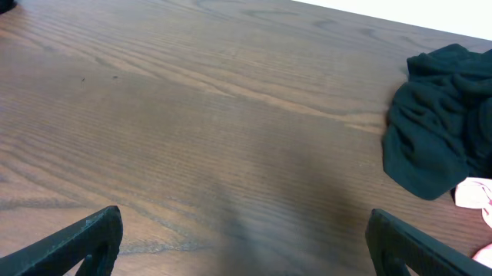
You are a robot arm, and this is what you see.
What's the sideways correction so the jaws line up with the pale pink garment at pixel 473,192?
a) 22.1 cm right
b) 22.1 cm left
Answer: a) 22.1 cm right
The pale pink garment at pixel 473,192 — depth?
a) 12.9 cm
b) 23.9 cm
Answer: b) 23.9 cm
